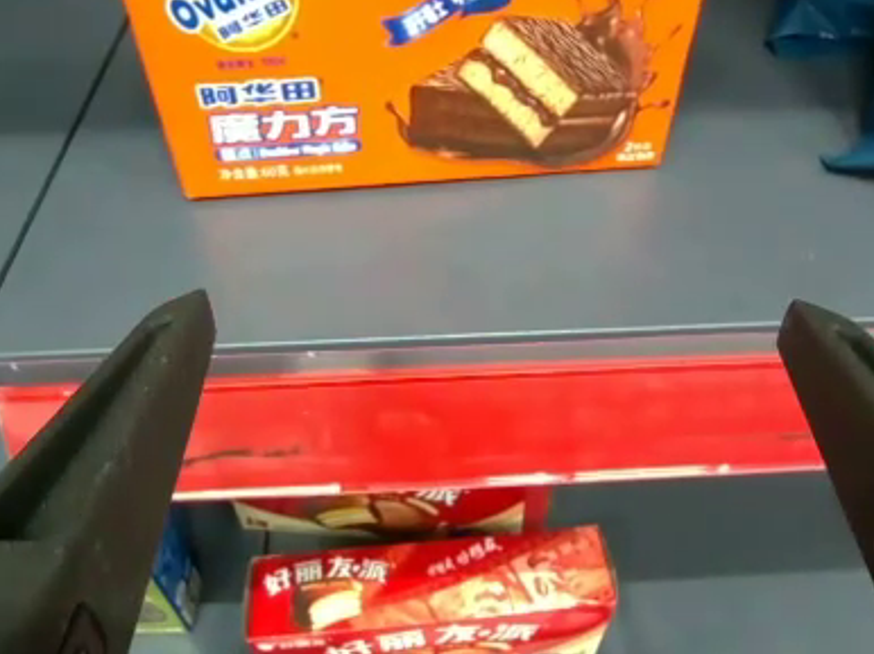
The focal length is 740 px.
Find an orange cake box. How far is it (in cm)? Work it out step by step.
Location: (370, 59)
Opposite edges: (146, 66), (682, 66)
Apparent size = 682 − 146 = 536 px
Physical size ≈ 17.0 cm
Depth = focal length × physical size / apparent size = 740 × 17.0 / 536 = 23.5 cm
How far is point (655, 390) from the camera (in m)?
0.217
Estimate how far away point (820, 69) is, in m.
0.319
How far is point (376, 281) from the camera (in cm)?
23.2
